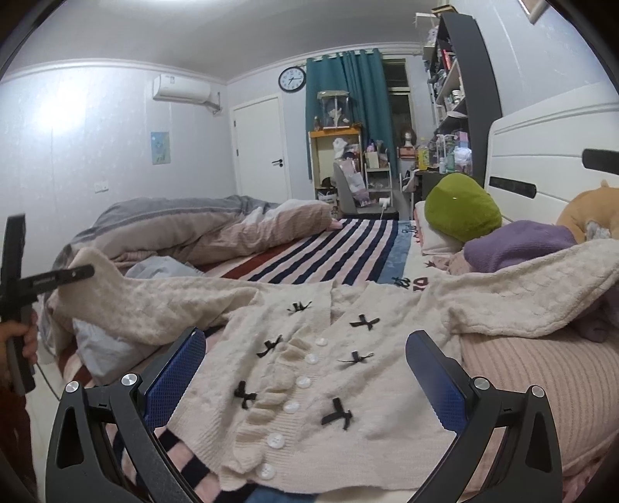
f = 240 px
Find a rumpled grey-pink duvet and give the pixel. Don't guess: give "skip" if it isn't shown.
(186, 228)
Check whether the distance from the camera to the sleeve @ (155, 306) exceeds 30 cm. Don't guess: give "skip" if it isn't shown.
yes
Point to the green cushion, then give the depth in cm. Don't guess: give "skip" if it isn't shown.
(460, 207), 65 cm
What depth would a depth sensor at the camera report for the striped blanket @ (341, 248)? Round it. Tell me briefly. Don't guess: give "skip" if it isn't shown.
That's 94 cm.
